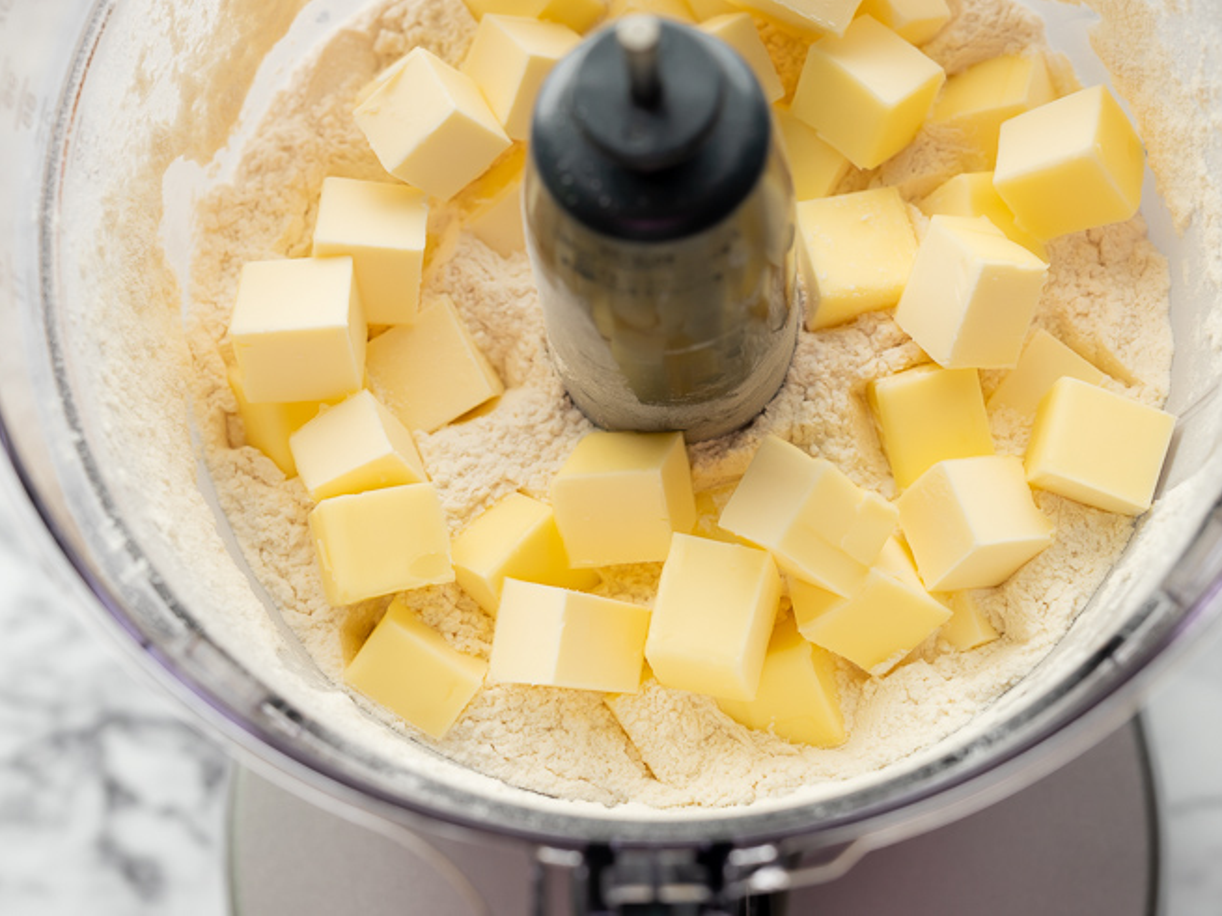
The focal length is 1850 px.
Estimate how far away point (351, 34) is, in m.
0.322
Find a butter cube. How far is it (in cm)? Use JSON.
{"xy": [808, 517], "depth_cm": 28.3}
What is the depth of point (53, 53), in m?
0.281
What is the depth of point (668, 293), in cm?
25.6
